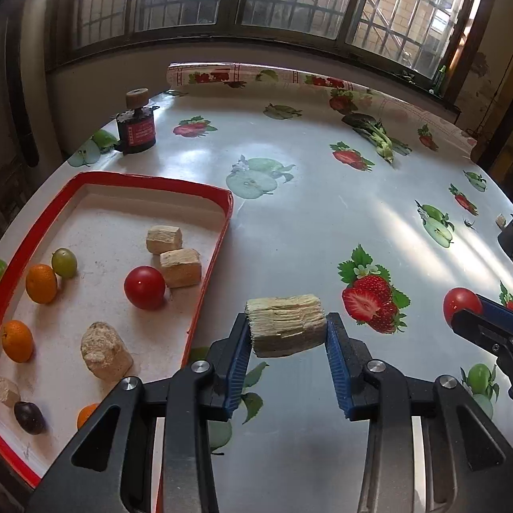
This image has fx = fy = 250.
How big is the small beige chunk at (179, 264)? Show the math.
Actual size: about 2.8 cm
Endpoints: (177, 249), (183, 286)
Size in the image = sqrt((183 - 177)^2 + (286 - 249)^2) = 37 px
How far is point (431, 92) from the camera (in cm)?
97.5
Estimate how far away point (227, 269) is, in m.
0.206
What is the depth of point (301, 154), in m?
0.349
